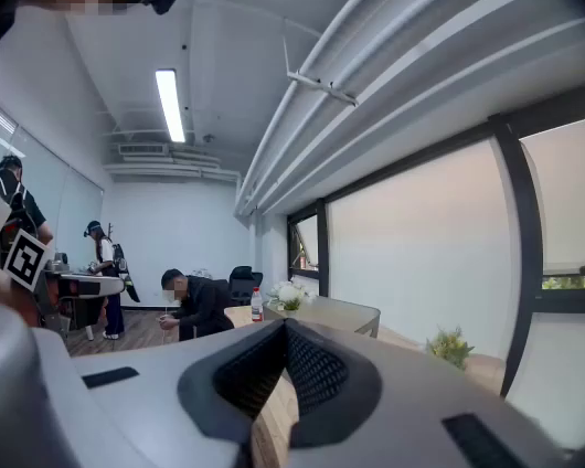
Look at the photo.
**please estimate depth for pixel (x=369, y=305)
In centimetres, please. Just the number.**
127.9

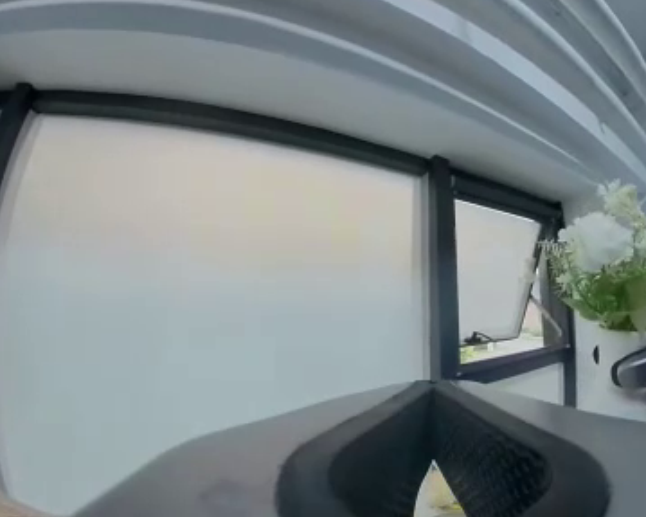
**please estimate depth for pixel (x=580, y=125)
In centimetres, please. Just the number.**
79.2

